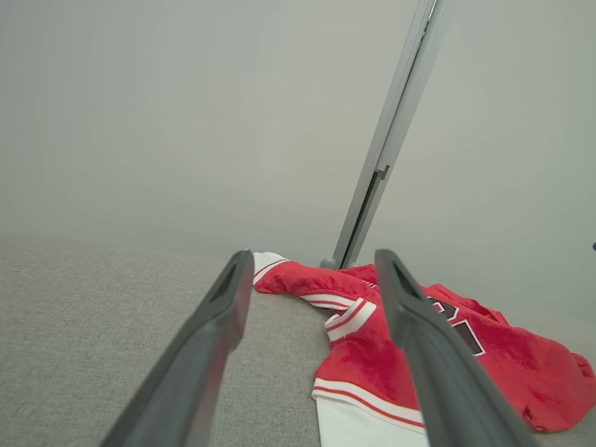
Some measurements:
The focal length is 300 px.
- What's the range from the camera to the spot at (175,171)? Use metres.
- 0.669 m
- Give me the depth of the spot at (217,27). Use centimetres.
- 57.4 cm
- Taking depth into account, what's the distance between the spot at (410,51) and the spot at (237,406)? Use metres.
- 0.673 m
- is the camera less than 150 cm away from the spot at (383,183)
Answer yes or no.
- yes
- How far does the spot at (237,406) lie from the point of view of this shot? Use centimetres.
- 21.9 cm
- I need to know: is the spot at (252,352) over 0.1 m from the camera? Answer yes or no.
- yes
